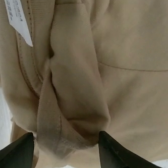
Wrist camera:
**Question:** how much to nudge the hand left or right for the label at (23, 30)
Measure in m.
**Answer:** 0.024 metres to the left, approximately.

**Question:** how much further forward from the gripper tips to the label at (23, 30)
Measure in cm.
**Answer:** Around 2.9 centimetres forward.

